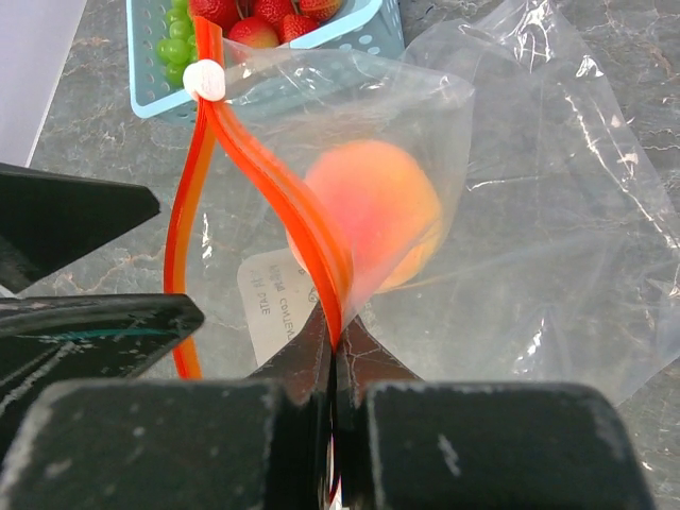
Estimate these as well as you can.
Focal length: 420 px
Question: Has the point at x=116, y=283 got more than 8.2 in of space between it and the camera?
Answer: yes

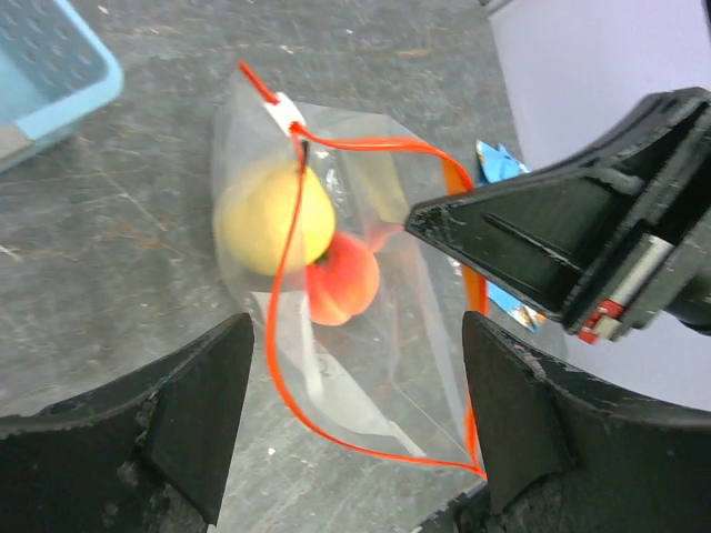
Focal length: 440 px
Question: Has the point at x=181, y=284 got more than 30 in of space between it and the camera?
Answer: no

